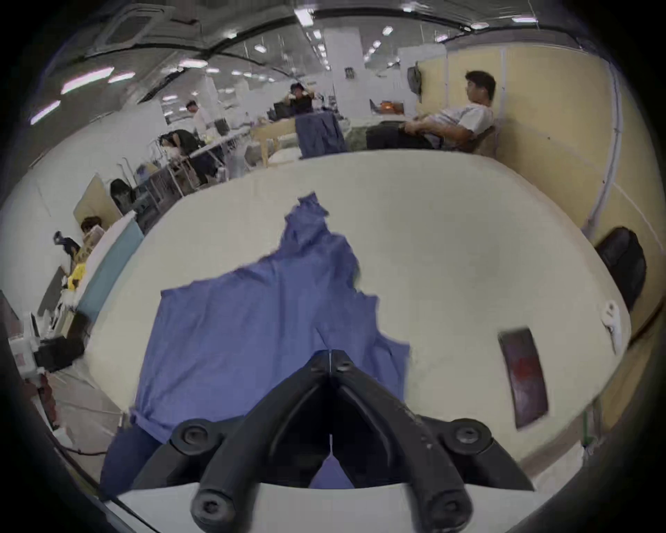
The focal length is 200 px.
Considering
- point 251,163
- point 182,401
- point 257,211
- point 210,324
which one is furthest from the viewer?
point 251,163

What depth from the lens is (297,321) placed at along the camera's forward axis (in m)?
0.31

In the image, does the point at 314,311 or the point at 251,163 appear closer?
the point at 314,311

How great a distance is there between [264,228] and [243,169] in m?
1.80

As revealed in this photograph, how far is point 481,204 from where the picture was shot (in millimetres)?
476

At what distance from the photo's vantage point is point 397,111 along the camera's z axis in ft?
15.17

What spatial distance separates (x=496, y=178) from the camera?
1.966 ft

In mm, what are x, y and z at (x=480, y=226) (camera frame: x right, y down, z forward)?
(385, -107, 413)

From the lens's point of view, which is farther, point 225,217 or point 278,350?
point 225,217

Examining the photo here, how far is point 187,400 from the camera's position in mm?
231

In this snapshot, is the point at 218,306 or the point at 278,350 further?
the point at 218,306

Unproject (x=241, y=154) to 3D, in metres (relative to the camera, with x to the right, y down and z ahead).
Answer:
(-0.989, -1.214, 1.755)

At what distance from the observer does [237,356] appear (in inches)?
11.32

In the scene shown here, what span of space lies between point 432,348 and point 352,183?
57.5cm

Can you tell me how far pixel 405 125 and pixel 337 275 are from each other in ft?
4.13

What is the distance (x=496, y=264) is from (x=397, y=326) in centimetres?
27.2

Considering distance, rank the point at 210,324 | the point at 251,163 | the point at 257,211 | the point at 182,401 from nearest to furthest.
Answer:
the point at 182,401, the point at 210,324, the point at 257,211, the point at 251,163

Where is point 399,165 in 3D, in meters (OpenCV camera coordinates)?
(0.281, -0.430, 0.729)

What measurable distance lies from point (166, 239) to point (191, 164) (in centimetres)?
377.4

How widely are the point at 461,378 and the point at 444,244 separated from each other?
28.2 cm

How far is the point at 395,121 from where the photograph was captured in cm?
127.1

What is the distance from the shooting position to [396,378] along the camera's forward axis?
23.0cm

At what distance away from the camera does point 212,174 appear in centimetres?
327.1
